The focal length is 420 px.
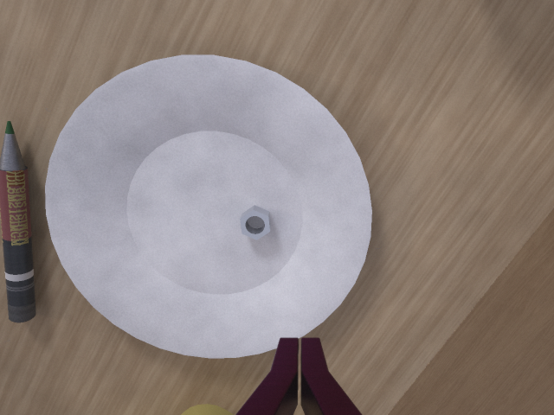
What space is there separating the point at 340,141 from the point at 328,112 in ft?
0.053

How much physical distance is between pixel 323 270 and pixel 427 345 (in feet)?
0.314

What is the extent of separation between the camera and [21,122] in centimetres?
23.8

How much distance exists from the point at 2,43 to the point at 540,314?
1.475 m

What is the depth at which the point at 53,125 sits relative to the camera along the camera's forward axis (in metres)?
0.237

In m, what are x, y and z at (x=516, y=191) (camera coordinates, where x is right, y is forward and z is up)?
(0.141, 0.236, 0.009)

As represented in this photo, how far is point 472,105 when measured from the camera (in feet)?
0.728

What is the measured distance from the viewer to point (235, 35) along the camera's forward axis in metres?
0.217

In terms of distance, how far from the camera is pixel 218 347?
26.3cm

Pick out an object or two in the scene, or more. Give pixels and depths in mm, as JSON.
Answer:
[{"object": "marker", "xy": [16, 230], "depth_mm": 245}, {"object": "nut", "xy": [252, 231], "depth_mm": 242}, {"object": "plate", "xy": [185, 198], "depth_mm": 243}]

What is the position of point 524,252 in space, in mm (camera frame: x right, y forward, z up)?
(734, 1191, -132)

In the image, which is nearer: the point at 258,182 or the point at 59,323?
the point at 258,182

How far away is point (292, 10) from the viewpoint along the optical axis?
0.212m

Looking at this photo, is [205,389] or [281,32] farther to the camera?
[205,389]

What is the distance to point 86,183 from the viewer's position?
0.235 m

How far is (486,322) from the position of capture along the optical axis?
127.5cm

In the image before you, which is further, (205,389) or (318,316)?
(205,389)

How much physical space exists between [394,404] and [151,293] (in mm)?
183
